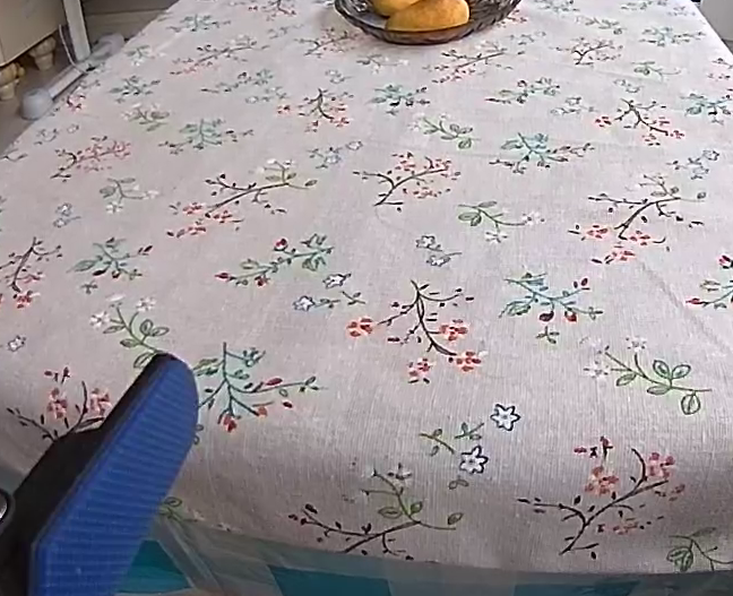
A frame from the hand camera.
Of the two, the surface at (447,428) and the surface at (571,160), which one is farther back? The surface at (571,160)
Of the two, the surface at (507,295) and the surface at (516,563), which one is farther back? The surface at (507,295)
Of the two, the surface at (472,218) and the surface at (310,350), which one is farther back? The surface at (472,218)
